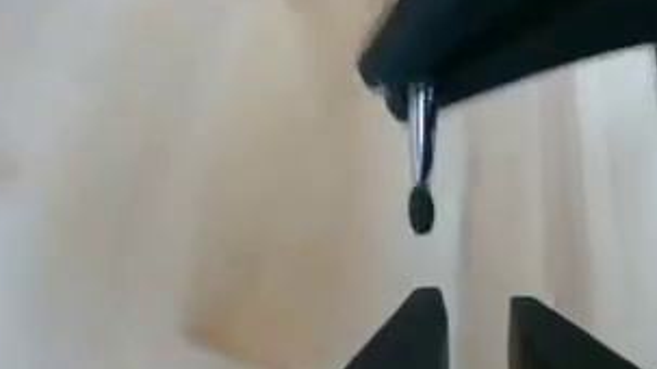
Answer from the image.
1. From the camera, how far is the spot at pixel column 376, row 357 (inches)?
About 3.2 in from the camera.
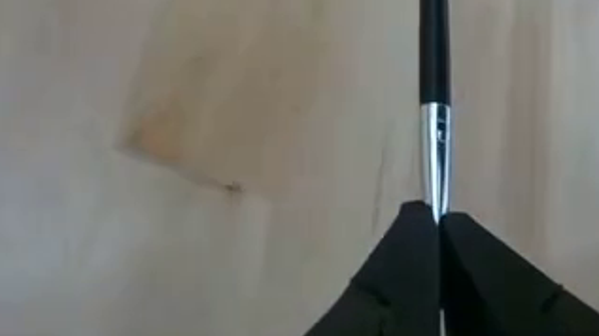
2. From the camera, how far is the spot at pixel column 55, row 225 (inches)?
About 5.4 in from the camera.
